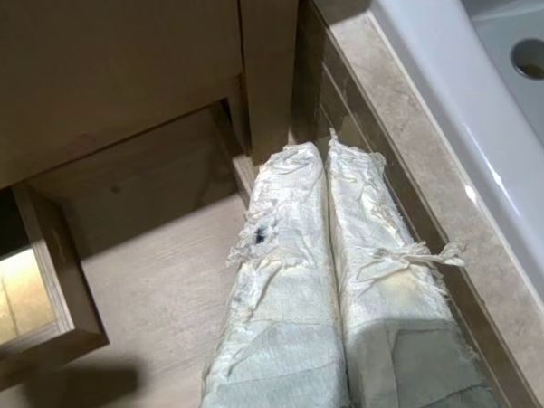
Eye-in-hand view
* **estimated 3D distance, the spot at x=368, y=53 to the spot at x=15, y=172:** 15.6 inches
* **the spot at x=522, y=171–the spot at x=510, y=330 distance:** 5.0 inches
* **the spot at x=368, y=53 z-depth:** 20.6 inches
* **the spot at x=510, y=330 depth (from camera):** 17.6 inches
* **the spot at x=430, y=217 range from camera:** 19.1 inches
